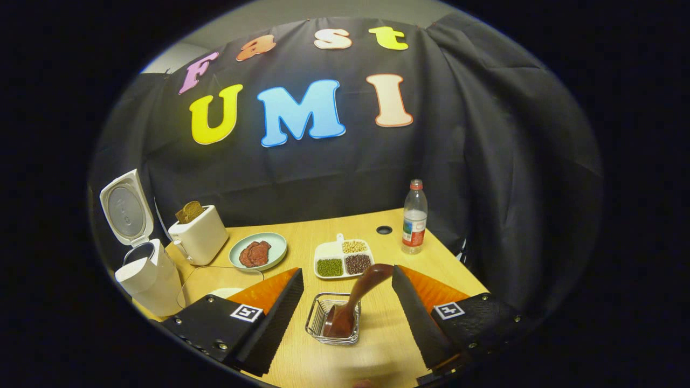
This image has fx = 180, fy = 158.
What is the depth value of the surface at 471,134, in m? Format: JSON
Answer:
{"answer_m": 0.535}
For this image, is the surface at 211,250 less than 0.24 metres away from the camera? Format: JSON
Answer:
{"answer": false}
